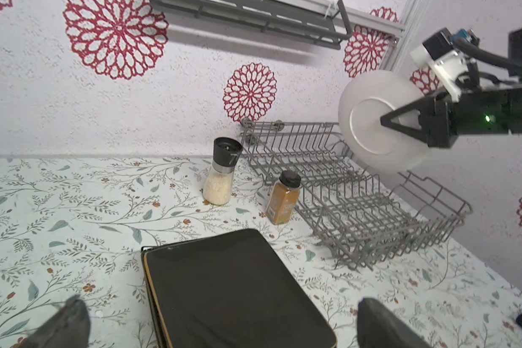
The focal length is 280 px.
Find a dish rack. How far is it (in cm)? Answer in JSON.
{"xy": [375, 221], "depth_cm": 69.9}
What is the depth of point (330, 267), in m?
0.542
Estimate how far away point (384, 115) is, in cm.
48.3
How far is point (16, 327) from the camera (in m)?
0.342
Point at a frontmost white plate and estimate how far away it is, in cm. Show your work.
Position in the image: (378, 92)
Opposite edges: (375, 70), (389, 172)
Size in the image = √((389 - 375)² + (172 - 70)²) = 103 px
True size ≈ 17.3 cm
Depth = focal length · true size / size in the image = 280 · 17.3 / 103 = 47.0 cm
